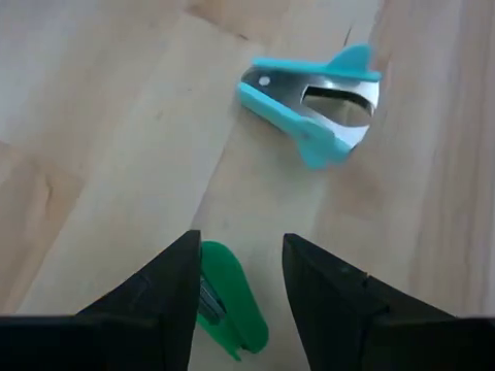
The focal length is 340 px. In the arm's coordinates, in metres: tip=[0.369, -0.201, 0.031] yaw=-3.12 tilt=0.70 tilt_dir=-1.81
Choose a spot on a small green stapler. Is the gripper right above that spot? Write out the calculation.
Small green stapler: pixel (224, 299)
Spot straight below the gripper: (220, 257)
Offset right in the image ≈ 0.002 m
Offset up in the image ≈ -0.017 m
Image right, in the arm's axes = (cos(yaw), sin(yaw)) = (cos(-3.12), sin(-3.12)) = (-1.000, -0.022)
Image up, in the arm's axes = (-sin(yaw), cos(yaw)) = (0.022, -1.000)
Move = offset right × image right + offset up × image up = 0.002 × (-1.000, -0.022) + (-0.017) × (0.022, -1.000) = (-0.002, 0.017) m
Goal = tip + move = (0.369, -0.201) + (-0.002, 0.017) = (0.367, -0.184) m
Length of the move = √((-0.002)² + 0.017²) = 0.017 m
Lined up (within 0.02 m)? 0.017 < 0.02, so yes
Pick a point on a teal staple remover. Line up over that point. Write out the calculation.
Teal staple remover: pixel (317, 98)
Spot straight below the gripper: (220, 257)
Offset right in the image ≈ 0.050 m
Offset up in the image ≈ 0.079 m
Image right, in the arm's axes = (cos(yaw), sin(yaw)) = (cos(-3.12), sin(-3.12)) = (-1.000, -0.022)
Image up, in the arm's axes = (-sin(yaw), cos(yaw)) = (0.022, -1.000)
Move = offset right × image right + offset up × image up = 0.050 × (-1.000, -0.022) + 0.079 × (0.022, -1.000) = (-0.048, -0.080) m
Goal = tip + move = (0.369, -0.201) + (-0.048, -0.080) = (0.321, -0.281) m
Length of the move = √((-0.048)² + (-0.080)²) = 0.093 m
Lined up before the move (within 0.02 m)? 0.093 ≥ 0.02, so no
